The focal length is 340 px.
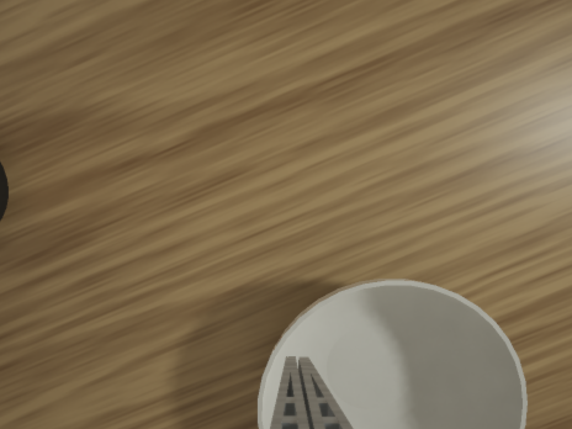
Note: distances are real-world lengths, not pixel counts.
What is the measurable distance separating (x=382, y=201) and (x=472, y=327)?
0.11m

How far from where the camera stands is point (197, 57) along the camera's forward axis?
251 mm

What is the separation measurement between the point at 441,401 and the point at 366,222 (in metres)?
0.15

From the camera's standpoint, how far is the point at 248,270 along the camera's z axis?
0.27m

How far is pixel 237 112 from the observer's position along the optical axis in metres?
0.26

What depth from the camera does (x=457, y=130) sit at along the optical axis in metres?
0.26

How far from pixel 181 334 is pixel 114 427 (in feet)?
0.32

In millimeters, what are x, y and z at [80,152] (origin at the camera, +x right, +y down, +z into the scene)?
(-156, -47, 255)

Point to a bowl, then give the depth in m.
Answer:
(407, 366), 0.277 m

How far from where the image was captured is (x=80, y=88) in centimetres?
25.0

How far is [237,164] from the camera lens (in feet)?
0.85

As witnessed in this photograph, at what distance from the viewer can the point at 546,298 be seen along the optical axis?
27.9 cm

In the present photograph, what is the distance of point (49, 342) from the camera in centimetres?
27.0

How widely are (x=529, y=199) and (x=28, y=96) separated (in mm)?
387

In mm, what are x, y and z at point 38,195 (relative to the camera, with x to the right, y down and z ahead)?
(-190, -15, 258)
